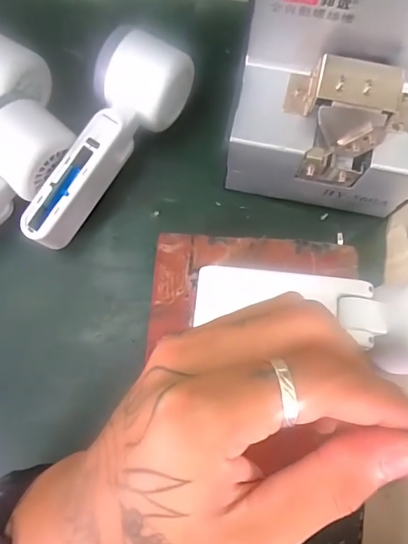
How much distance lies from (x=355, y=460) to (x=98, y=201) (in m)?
0.26

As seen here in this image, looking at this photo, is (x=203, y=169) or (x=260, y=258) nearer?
(x=260, y=258)

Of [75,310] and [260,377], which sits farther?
[75,310]

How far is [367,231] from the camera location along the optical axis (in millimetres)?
323

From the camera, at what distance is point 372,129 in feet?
0.80

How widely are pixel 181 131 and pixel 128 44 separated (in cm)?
7.5

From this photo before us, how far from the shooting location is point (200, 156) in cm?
33.6

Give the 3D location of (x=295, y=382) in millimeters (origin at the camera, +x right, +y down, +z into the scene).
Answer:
(28, 34, 135)

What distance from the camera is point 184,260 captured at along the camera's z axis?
0.28m

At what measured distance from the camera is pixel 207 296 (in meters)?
0.27

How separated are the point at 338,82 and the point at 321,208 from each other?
11.1 cm

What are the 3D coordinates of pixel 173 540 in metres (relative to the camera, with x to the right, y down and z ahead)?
(-0.010, 0.085, 0.138)

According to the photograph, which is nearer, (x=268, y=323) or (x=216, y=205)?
(x=268, y=323)

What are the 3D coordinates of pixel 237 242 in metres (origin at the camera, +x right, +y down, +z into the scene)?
(0.022, -0.020, 0.286)

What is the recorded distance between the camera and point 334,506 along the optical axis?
0.14m

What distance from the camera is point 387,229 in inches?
12.70

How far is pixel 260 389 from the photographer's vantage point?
0.440 ft

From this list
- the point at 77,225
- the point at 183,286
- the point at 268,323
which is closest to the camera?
the point at 268,323

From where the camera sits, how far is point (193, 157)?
1.104 feet

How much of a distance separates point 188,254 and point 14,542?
176 millimetres

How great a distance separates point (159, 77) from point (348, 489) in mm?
264

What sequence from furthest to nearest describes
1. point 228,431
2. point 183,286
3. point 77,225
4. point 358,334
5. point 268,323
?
point 77,225, point 183,286, point 358,334, point 268,323, point 228,431

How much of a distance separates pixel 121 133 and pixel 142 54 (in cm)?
5.3
